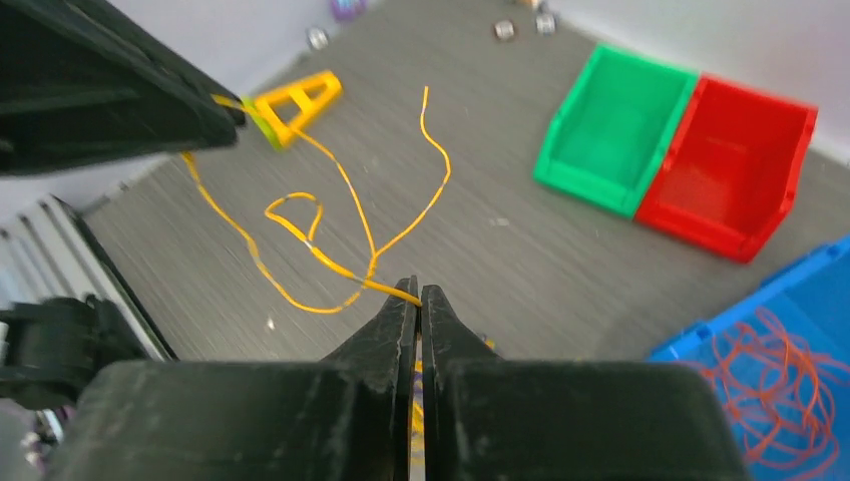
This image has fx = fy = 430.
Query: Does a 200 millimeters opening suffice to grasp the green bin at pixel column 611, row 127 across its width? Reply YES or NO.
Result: YES
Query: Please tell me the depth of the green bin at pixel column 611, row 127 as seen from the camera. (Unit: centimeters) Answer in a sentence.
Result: The range from the camera to the green bin at pixel column 611, row 127 is 56.1 centimeters.
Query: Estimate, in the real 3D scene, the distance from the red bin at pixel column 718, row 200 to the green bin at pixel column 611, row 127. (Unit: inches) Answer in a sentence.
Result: The red bin at pixel column 718, row 200 and the green bin at pixel column 611, row 127 sit about 6.0 inches from each other.
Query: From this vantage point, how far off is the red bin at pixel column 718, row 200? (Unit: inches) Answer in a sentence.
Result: The red bin at pixel column 718, row 200 is at a depth of 19.8 inches.
